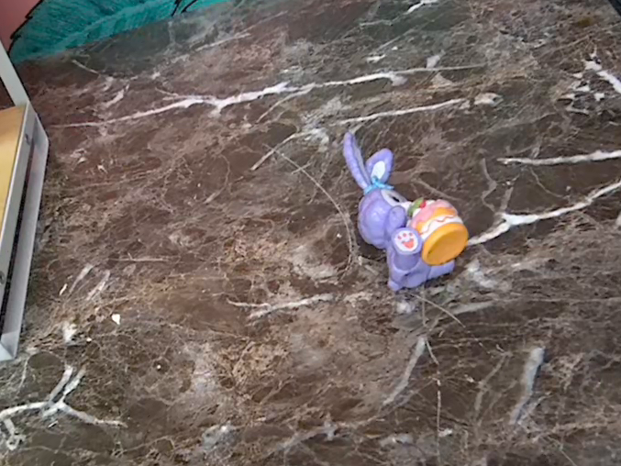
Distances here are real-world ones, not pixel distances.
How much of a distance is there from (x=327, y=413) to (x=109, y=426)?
0.385 feet

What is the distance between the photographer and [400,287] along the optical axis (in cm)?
34.9

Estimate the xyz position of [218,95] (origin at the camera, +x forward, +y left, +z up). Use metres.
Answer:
(0.492, 0.075, 0.097)

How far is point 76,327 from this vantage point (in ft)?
1.180

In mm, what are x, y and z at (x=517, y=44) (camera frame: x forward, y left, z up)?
(480, -141, 120)

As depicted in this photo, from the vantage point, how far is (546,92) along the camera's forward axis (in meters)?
0.443

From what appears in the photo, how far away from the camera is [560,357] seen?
0.314 meters

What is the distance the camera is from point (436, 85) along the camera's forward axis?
1.519 ft

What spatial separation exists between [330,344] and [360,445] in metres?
0.057

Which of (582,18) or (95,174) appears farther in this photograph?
(582,18)

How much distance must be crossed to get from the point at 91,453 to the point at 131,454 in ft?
0.075

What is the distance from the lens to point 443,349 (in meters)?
0.323

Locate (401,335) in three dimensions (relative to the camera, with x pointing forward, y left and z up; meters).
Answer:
(0.331, -0.045, -0.052)

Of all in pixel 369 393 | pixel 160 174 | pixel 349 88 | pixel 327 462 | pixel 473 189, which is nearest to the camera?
pixel 327 462

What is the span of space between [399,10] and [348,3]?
0.045 metres

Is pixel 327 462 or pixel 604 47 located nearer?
pixel 327 462

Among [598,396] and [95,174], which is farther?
[95,174]

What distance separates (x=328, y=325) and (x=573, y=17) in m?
0.295

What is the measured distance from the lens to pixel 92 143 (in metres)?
0.477

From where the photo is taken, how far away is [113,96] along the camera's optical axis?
0.515m

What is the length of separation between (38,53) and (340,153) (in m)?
0.352

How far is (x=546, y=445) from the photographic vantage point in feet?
0.937

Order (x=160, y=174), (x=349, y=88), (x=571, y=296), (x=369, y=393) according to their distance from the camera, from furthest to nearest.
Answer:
(x=349, y=88), (x=160, y=174), (x=571, y=296), (x=369, y=393)
